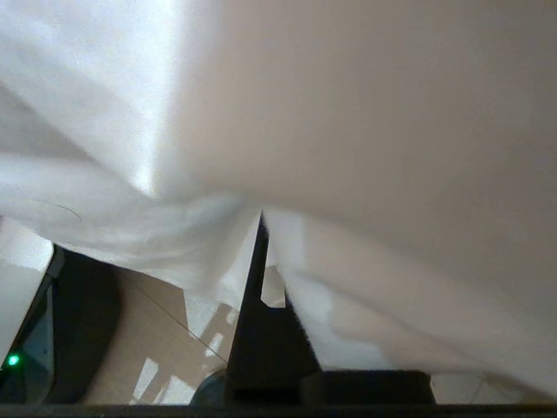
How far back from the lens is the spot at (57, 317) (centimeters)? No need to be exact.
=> 43 cm
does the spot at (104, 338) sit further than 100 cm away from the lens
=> nope
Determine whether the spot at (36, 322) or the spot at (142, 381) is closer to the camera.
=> the spot at (36, 322)
